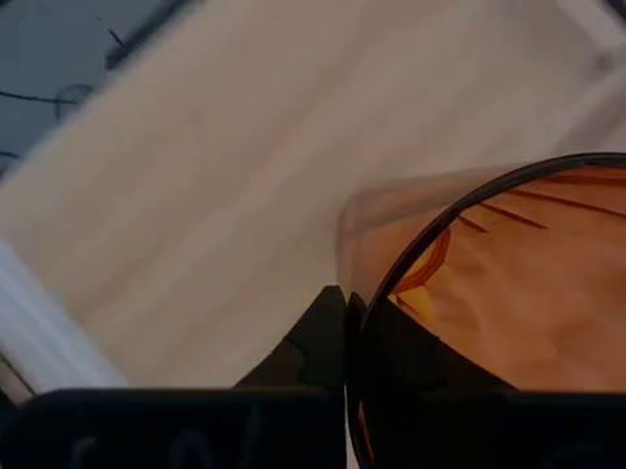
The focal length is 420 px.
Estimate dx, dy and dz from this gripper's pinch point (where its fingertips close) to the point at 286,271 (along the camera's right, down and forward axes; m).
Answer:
(-0.027, 0.002, 0.142)

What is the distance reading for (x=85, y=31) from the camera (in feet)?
4.17

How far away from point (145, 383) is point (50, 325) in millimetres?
69

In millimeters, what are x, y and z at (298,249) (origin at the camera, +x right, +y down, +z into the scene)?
(-9, 9, 252)

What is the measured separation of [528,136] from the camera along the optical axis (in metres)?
0.27

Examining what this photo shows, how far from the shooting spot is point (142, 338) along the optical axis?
0.25 meters

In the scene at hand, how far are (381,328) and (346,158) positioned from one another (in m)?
0.18

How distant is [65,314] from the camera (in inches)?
10.01

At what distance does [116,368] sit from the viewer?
252 mm

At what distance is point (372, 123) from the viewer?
25.2cm

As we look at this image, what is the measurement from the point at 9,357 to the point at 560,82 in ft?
1.37

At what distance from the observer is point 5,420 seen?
15.83 inches

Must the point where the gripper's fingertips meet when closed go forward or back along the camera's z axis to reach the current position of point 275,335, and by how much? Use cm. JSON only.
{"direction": "forward", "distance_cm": 14.2}

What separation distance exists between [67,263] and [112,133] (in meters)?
0.08

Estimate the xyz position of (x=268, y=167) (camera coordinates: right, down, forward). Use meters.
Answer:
(-0.027, -0.040, 0.253)

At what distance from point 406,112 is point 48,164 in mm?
218

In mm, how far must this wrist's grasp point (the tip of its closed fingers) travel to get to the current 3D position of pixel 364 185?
153

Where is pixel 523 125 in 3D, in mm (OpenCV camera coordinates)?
(134, -69, 267)

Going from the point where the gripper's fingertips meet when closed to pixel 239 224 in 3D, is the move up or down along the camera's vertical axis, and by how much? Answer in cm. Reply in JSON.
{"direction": "up", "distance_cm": 2.6}

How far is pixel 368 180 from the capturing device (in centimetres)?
25.2

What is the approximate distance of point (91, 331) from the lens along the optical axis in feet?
0.83

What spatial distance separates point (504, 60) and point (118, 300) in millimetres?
274
